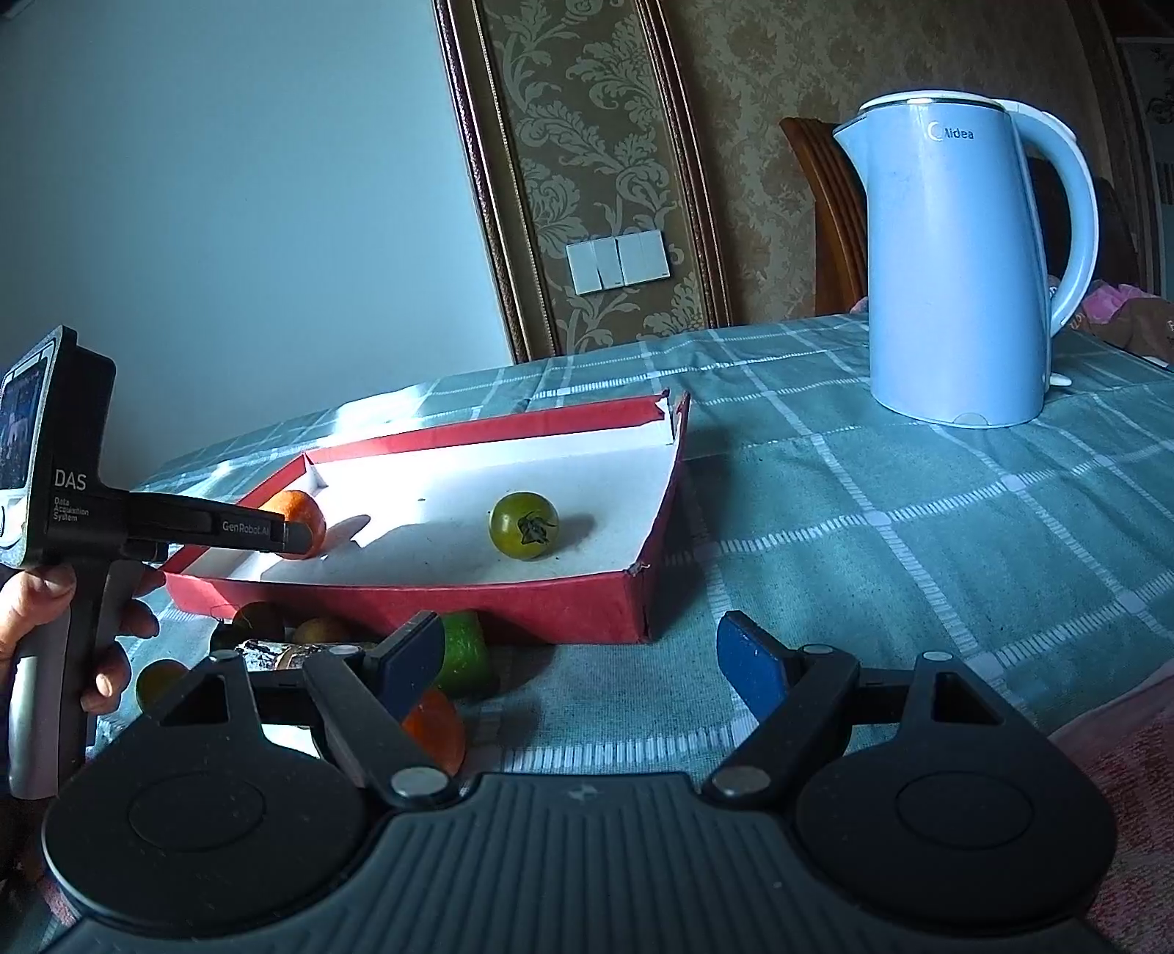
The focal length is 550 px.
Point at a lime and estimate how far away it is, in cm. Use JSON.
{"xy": [161, 674], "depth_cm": 19.0}
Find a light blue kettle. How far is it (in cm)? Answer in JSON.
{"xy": [963, 319], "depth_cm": 28.3}
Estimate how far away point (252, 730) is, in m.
0.06
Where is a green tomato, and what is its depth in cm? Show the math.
Location: (523, 525)
Edge pixels: (490, 520), (558, 531)
Size in pixels = √((558 - 490)² + (531 - 520)²) = 69 px
Real size ≈ 3.3 cm
Distance = focal length · real size / size in pixels = 550 · 3.3 / 69 = 26.3 cm
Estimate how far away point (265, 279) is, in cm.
83.2
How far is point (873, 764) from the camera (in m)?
0.06
